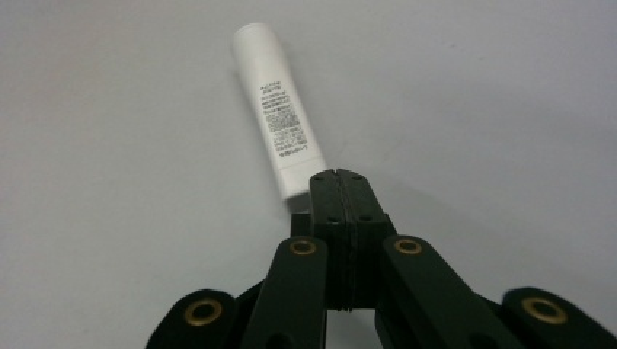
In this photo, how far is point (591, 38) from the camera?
0.154 metres

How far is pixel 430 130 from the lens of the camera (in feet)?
0.458

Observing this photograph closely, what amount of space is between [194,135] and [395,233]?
0.357 ft

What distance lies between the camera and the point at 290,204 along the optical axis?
0.419ft

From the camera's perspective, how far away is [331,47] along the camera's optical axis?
0.168 m

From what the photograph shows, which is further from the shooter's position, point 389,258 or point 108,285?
point 108,285

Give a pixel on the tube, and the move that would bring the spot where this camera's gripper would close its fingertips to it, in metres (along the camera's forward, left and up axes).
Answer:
(278, 109), offset (0.036, 0.023, 0.037)

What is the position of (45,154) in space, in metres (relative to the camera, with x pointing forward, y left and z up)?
(0.154, 0.129, 0.009)

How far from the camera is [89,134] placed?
0.517 feet

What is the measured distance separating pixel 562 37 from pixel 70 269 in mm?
248

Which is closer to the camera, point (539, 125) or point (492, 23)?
point (539, 125)

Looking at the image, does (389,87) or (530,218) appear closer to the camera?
(530,218)

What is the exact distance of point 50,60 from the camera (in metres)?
0.186

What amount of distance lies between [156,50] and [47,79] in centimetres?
6.4

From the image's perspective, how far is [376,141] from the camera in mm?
140

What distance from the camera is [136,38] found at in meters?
0.187

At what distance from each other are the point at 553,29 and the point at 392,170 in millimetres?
117

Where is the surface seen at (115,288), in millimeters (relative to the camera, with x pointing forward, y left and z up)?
(121, 74, -44)
